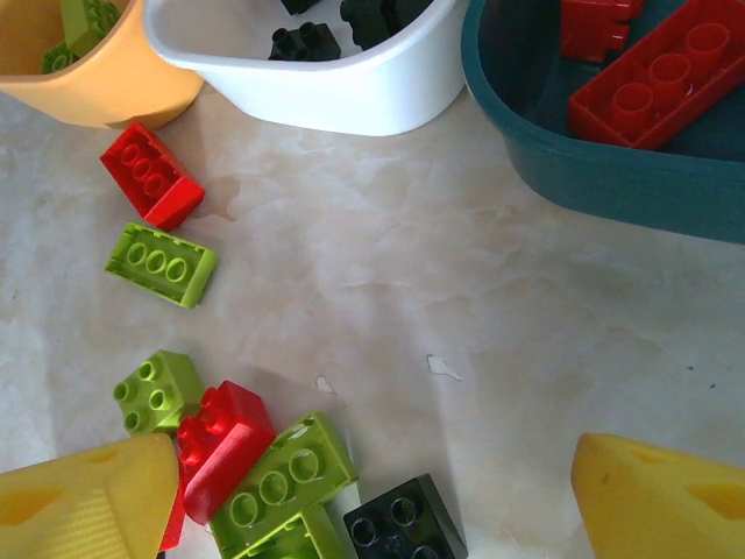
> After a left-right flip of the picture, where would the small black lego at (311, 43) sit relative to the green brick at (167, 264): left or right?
Left.
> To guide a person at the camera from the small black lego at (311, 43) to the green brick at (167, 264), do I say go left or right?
Left.
